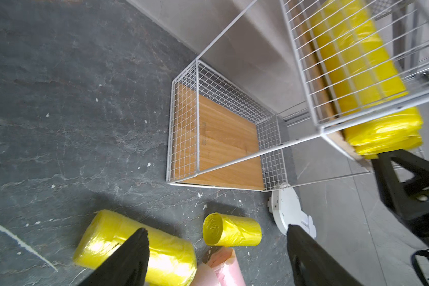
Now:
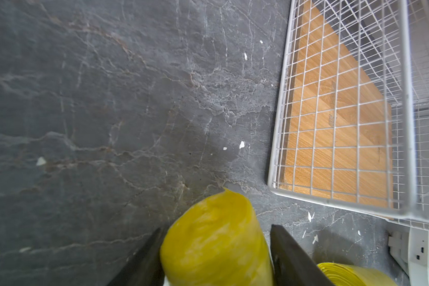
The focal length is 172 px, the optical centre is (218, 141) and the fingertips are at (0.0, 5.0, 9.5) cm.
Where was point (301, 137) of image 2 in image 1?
[180, 153]
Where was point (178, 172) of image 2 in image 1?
[114, 182]
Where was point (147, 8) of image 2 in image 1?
[90, 114]
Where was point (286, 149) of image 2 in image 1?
[173, 161]
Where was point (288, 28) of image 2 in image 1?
[171, 100]
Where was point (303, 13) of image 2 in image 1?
[178, 92]
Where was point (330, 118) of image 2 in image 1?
[196, 140]
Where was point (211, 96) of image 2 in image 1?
[128, 145]
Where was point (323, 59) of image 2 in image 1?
[192, 111]
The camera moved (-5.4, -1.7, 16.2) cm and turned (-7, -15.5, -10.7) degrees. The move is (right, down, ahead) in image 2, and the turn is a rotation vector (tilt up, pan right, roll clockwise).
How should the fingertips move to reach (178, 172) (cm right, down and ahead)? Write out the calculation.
Same point in image 1: (114, 182)
Lens distortion: small, but non-square pixels can throw off triangulation
Estimated depth ≈ 10.4 cm
Right of the camera = (x - centre x) · depth / focal length = (178 - 218) · 10.4 / 172 = -2.4 cm
Down from the camera = (y - centre y) · depth / focal length = (172 - 141) · 10.4 / 172 = 1.9 cm
From the fingertips = (right, down, depth) - fingertips = (-2.4, 1.9, 10.4) - (0.0, 5.0, 9.5) = (-2.4, -3.1, 0.9) cm
If I closed now, would that point be between the fingertips? no
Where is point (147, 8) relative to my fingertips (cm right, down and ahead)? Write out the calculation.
Same point in image 1: (90, 114)
Lens distortion: small
With the camera's turn undone = (90, 114) rotated by (7, 15.5, 10.7) degrees = (156, 80)
Disparity in y = 80 - 8 = 72 px
Pixels from centre = 80 - 141 = -61 px
Depth = (focal length · move down - pixels from centre · move ahead) / disparity = (172 · (-1.7) - (-61) · 16.2) / 72 = (-292.4 - (-988.2)) / 72 = 695.8 / 72 = 9.7 cm
Right of the camera ≈ -4.0 cm
Down from the camera ≈ -7.0 cm
From the fingertips = (right, down, depth) - fingertips = (-4.0, -7.0, 9.7) - (0.0, 5.0, 9.5) = (-4.0, -12.0, 0.2) cm
If I closed now, would that point be between the fingertips? no
